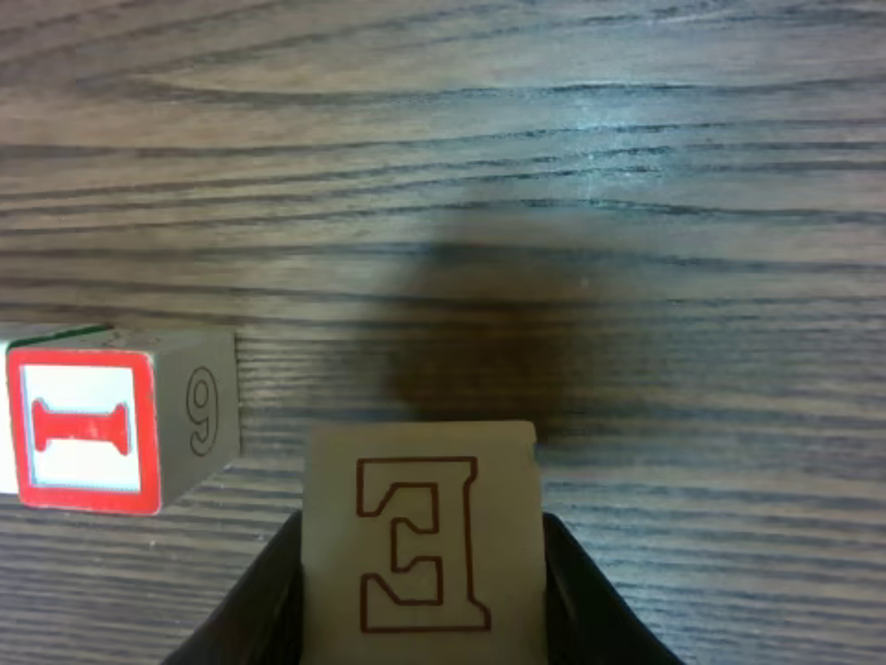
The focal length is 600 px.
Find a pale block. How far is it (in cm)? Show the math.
Location: (423, 532)
Edges: (303, 544), (543, 544)
Apparent size = 543 − 303 = 240 px
Actual size ≈ 3.1 cm
Depth = focal length × actual size / apparent size = 600 × 3.1 / 240 = 7.8 cm
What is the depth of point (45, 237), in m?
0.137
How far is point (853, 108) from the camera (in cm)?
10.8
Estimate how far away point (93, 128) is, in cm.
13.2
